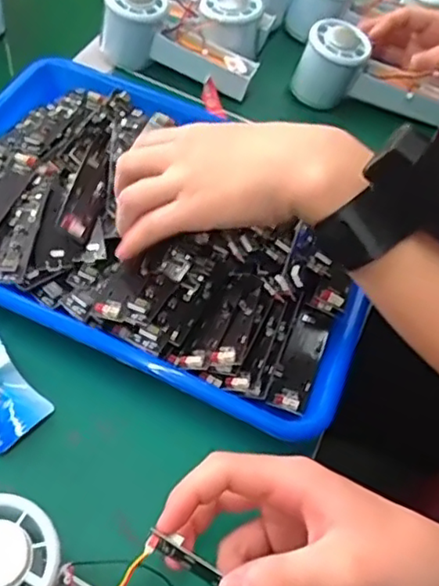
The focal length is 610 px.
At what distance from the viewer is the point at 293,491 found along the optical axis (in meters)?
0.293

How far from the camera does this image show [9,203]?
0.427 metres

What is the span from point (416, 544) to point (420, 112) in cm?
43.4

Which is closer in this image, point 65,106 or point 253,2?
point 65,106

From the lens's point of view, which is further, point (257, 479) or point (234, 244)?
point (234, 244)

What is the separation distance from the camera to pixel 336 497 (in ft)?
0.969

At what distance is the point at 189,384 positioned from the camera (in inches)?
14.80

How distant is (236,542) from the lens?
0.317 metres

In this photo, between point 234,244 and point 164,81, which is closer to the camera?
point 234,244

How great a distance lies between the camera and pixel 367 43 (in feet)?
1.878

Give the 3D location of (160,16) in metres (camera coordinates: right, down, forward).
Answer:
(-0.053, -0.245, 0.552)

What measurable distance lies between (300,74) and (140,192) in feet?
0.896

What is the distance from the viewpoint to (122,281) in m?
0.418

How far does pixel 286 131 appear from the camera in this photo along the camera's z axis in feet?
1.250

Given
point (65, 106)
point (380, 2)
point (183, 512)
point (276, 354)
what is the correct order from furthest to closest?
point (380, 2), point (65, 106), point (276, 354), point (183, 512)

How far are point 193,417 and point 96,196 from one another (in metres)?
0.183

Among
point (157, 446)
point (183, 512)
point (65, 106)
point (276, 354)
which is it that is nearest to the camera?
point (183, 512)

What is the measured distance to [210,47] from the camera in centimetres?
56.8

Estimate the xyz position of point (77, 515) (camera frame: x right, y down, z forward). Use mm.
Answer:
(-81, 128, 341)

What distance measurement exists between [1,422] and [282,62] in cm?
50.4

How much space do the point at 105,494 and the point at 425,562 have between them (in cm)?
17.3

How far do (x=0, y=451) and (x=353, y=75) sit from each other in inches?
17.53

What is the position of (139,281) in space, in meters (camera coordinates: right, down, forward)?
(-0.056, -0.008, 0.419)
